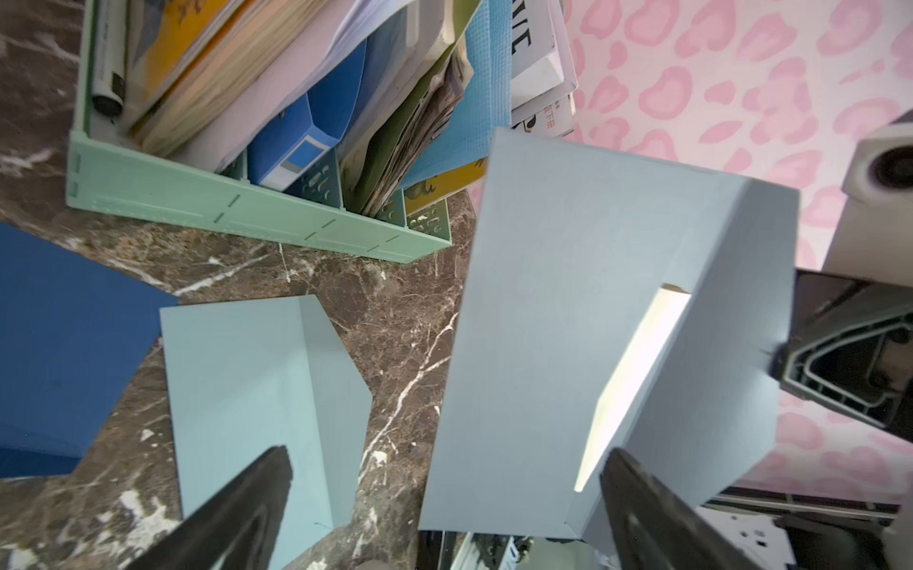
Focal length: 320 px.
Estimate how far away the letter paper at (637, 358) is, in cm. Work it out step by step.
Real size ≈ 9.3 cm
Endpoints: (579, 466), (675, 291)
Size in the image = √((675 - 579)² + (466 - 291)²) = 200 px
Distance from the camera = focal length · real size / size in the image = 320 · 9.3 / 200 = 14.9 cm
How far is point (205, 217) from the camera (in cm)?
26.1
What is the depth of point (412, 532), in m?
0.383
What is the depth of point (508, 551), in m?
0.511
